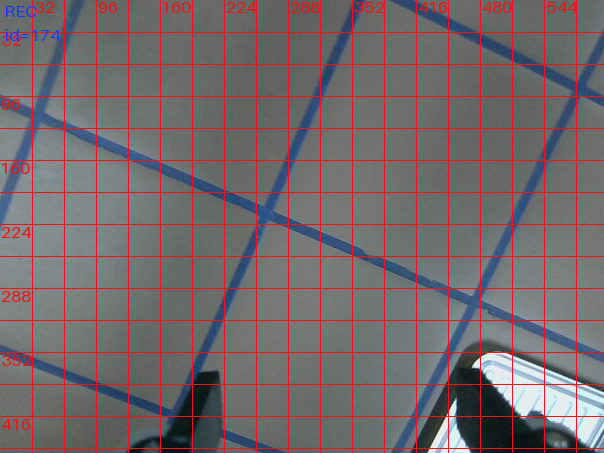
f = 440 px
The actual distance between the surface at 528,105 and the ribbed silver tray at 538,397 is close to 31.3 cm.
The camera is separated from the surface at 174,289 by 44.8 cm.
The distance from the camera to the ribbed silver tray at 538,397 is 47.9 cm.
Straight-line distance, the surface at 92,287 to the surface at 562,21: 53.4 cm.
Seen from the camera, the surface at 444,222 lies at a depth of 44.9 cm.
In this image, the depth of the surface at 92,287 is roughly 44.5 cm.
